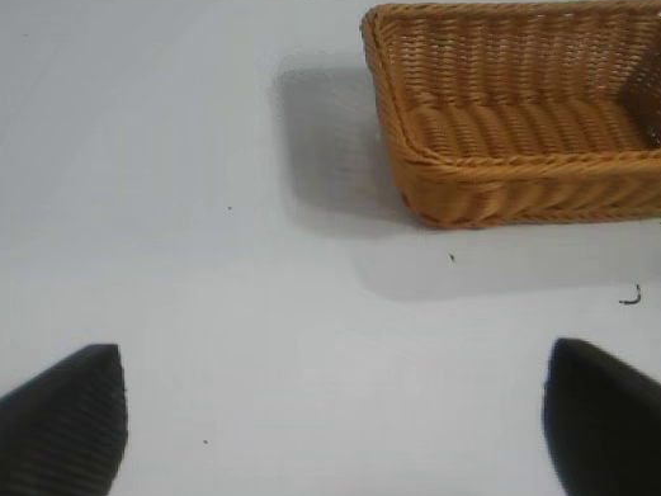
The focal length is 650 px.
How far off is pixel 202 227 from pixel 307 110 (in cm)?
15.4

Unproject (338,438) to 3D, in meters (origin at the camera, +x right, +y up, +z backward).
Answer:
(0.004, -0.109, -0.374)

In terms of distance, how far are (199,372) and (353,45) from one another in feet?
1.191

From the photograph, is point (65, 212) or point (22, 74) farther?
point (22, 74)

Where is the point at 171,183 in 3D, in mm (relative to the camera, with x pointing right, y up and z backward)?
(-118, 48, -491)

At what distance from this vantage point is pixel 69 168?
0.495 m

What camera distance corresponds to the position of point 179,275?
1.435ft

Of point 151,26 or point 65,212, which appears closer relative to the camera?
point 65,212

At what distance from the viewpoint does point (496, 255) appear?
0.461 m

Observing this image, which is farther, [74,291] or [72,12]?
[72,12]

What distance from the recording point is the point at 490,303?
0.436m

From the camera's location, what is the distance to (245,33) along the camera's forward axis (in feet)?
2.048

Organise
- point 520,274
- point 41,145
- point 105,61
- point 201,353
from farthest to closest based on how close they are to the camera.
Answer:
point 105,61 → point 41,145 → point 520,274 → point 201,353

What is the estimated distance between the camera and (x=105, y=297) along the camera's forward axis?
1.392ft

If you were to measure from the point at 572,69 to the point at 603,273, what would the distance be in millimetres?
192

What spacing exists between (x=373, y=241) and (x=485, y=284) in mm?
83

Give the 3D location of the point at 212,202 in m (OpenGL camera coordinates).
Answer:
(-0.086, 0.033, -0.482)

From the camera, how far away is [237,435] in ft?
1.220

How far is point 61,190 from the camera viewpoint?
0.480 m

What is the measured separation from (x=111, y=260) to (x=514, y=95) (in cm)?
35.2

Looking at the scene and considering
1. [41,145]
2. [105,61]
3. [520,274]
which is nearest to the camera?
[520,274]

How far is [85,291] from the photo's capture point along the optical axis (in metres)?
0.426

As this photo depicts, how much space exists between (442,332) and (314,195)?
5.71 inches
